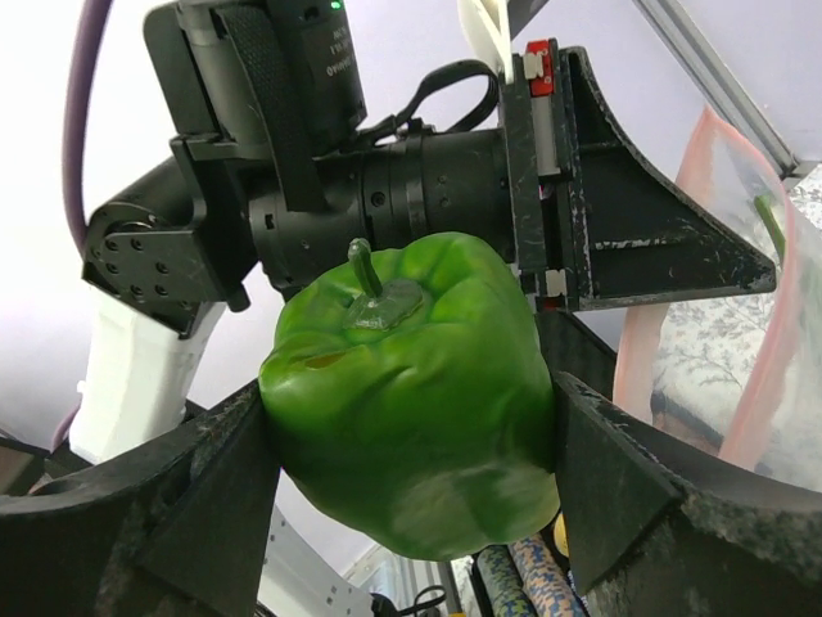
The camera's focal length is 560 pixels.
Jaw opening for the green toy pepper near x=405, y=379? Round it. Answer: 6cm
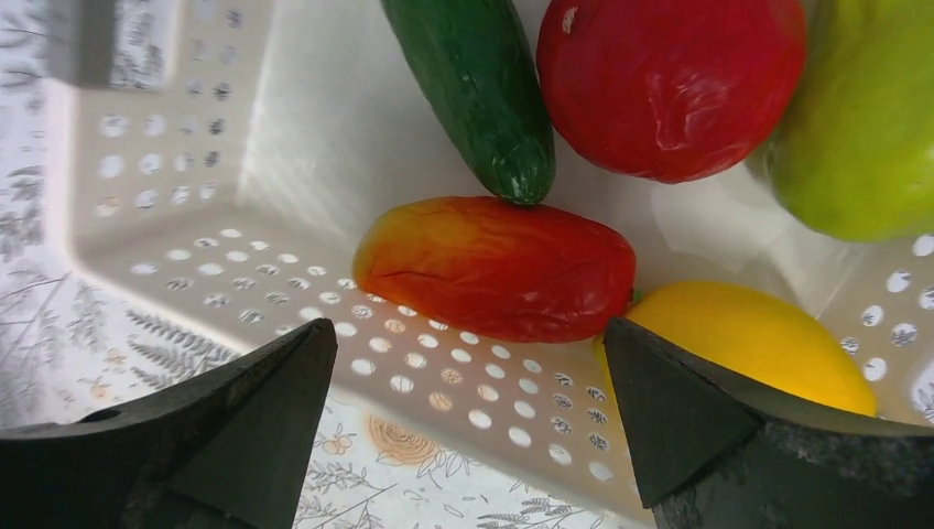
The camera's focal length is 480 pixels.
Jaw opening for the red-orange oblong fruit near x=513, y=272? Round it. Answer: 5cm
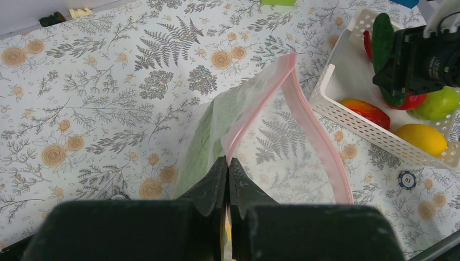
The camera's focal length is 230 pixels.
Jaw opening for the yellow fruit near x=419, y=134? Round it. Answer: 5cm
